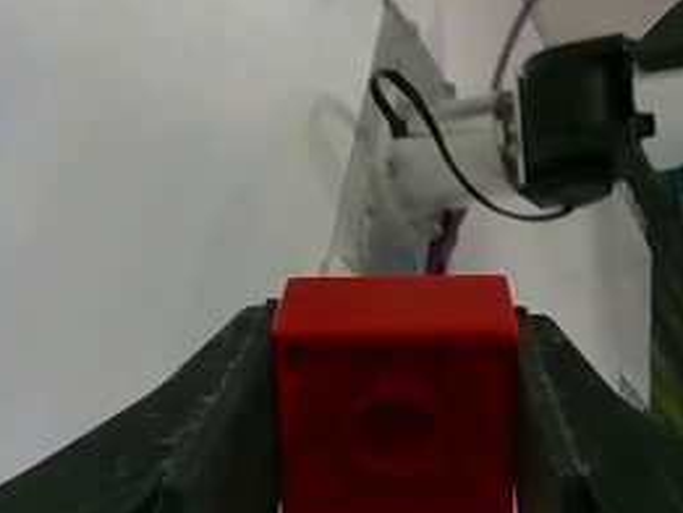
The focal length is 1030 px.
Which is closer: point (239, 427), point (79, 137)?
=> Pretty sure it's point (239, 427).
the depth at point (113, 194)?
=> That's 16.9 inches.
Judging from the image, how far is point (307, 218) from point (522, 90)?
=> Looks like 5.8 inches.
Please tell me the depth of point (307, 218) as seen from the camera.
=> Roughly 21.9 inches.
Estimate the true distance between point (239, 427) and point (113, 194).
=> That's roughly 13.1 inches.
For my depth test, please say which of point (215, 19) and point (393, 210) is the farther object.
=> Point (393, 210) is farther.
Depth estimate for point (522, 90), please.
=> 23.0 inches or so.
